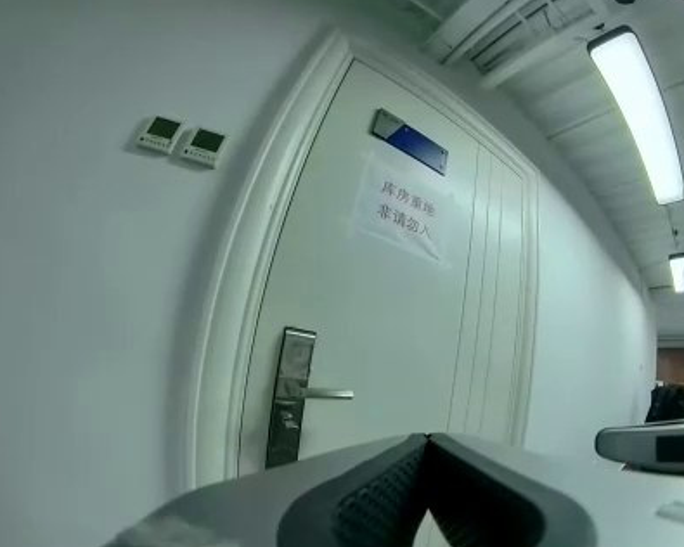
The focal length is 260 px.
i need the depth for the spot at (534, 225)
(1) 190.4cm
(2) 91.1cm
2
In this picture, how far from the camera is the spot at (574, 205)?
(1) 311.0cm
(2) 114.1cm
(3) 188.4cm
2
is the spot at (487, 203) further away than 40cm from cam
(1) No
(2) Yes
2
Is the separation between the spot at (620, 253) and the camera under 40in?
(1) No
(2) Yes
1
